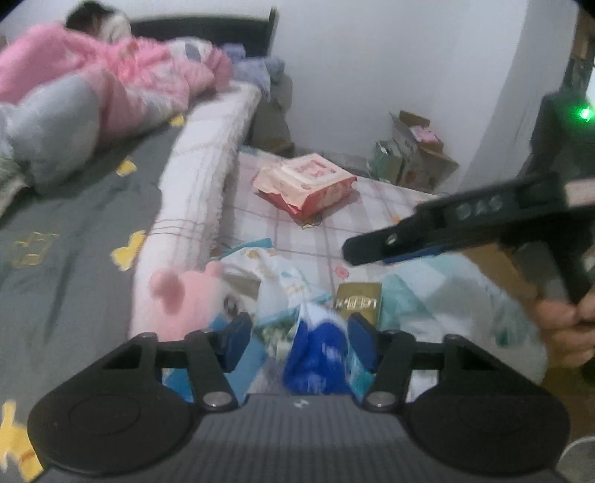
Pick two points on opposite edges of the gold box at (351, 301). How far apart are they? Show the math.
Actual size ≈ 5.1 cm
Opposite edges: (334, 300), (379, 304)
Apparent size = √((379 - 334)² + (304 - 300)²) = 45 px
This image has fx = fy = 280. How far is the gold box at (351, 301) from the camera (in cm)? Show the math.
Depth = focal length × actual size / apparent size = 280 × 5.1 / 45 = 31.7 cm
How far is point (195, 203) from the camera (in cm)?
31.9
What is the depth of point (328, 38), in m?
1.40
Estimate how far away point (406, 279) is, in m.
0.29
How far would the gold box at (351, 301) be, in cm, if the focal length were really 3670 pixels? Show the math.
Depth = focal length × actual size / apparent size = 3670 × 5.1 / 45 = 415.9 cm
